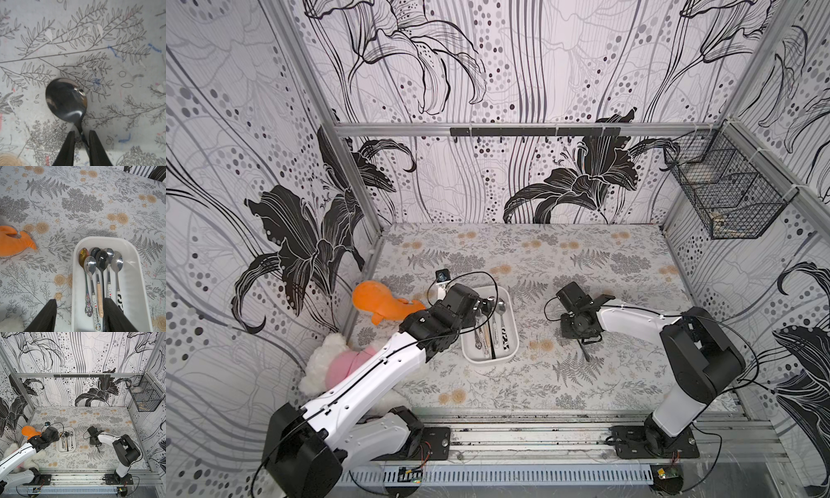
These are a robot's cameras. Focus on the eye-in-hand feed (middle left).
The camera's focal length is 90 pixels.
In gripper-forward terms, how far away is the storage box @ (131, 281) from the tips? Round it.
The storage box @ (131, 281) is 13 centimetres ahead.

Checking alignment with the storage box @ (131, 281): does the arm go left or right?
I'd say right.

